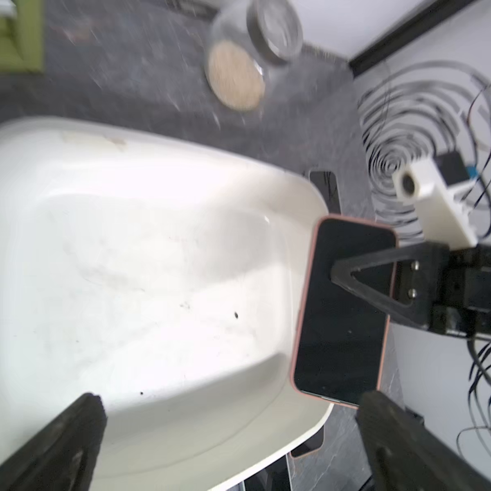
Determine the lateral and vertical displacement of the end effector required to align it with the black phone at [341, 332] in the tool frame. right by 9.8 cm, then down by 8.3 cm
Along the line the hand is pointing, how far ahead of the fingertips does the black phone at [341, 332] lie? 12.2 cm
